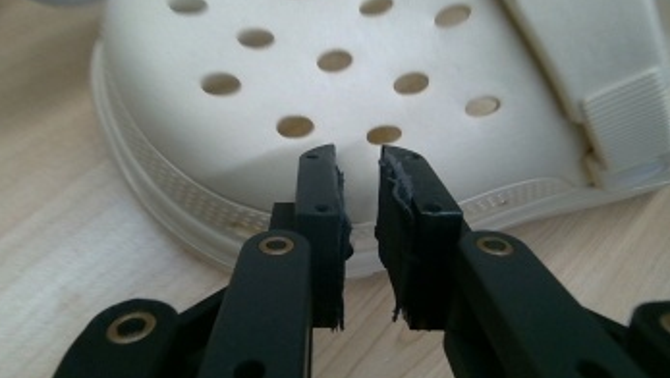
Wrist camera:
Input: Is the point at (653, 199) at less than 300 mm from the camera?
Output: Yes.
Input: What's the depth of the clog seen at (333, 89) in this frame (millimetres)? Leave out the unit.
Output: 100
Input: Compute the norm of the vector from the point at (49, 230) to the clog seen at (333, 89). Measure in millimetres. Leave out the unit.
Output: 114
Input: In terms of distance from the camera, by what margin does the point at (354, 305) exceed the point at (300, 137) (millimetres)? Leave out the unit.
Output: 63
